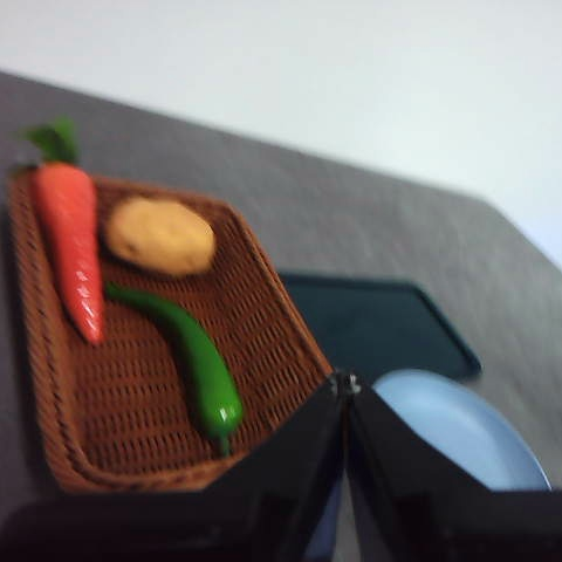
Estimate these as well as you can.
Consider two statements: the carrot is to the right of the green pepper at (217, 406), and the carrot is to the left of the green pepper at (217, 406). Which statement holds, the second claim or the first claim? the second claim
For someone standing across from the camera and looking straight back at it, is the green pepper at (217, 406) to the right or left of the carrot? left
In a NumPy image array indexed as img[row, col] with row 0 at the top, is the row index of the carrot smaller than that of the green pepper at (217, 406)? yes
